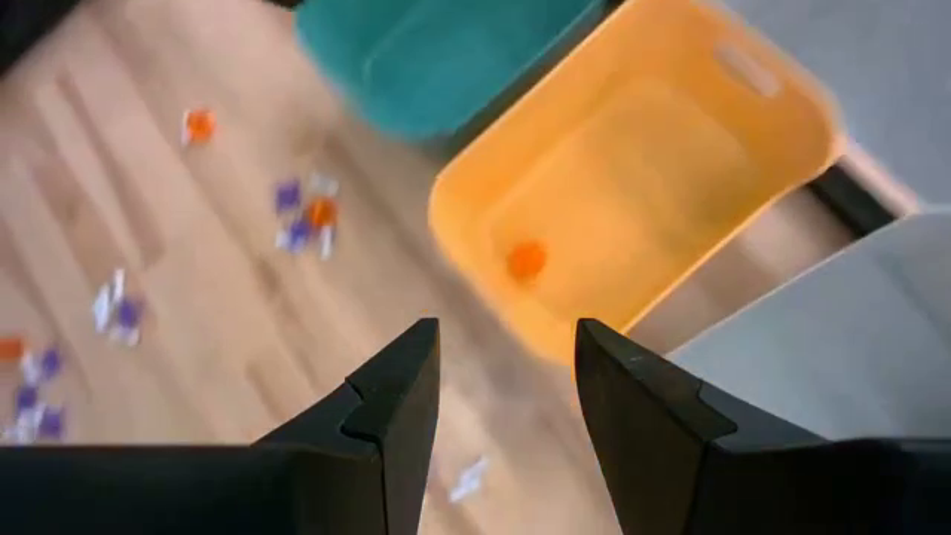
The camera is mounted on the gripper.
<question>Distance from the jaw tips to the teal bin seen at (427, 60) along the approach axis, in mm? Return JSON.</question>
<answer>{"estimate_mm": 321}</answer>
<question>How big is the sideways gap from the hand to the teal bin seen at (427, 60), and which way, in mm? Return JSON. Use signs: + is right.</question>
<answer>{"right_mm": -47}</answer>
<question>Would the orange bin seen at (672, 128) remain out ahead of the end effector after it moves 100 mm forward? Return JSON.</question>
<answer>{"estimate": true}</answer>
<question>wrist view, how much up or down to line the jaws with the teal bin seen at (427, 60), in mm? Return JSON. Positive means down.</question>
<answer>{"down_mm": -73}</answer>
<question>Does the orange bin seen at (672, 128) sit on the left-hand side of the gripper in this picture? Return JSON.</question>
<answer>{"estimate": false}</answer>
